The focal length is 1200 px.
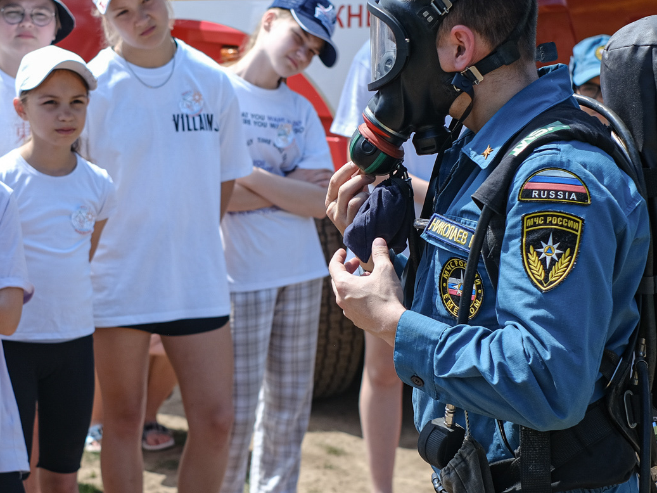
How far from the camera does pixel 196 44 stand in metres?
4.36

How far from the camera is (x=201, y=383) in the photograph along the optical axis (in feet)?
11.6

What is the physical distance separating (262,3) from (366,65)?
0.65 m

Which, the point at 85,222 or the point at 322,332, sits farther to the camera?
the point at 322,332

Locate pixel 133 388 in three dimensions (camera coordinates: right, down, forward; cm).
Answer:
(-57, 41, 346)

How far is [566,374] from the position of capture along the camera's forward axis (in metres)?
1.74

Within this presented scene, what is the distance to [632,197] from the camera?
185 centimetres

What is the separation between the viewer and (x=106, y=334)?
3424mm

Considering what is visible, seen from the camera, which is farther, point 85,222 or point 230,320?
point 230,320

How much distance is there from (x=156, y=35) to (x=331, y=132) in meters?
0.93

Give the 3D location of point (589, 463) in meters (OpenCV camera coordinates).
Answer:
(0.40, 0.33, 1.90)

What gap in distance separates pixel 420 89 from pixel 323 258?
6.93 feet

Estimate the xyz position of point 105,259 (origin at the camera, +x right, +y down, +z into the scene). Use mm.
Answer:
(-640, 38, 3418)

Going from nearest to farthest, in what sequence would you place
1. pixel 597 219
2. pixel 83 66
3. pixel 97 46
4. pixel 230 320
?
pixel 597 219
pixel 83 66
pixel 230 320
pixel 97 46

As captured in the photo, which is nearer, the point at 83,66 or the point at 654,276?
the point at 654,276

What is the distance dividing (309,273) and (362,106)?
1.87ft

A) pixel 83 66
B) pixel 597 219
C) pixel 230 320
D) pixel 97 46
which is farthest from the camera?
pixel 97 46

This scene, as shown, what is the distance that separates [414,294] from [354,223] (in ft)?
0.52

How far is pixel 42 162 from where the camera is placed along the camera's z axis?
316cm

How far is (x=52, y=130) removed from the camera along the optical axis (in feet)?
10.2

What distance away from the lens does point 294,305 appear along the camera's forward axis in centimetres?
390

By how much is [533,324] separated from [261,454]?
238 cm

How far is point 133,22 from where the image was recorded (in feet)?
11.2
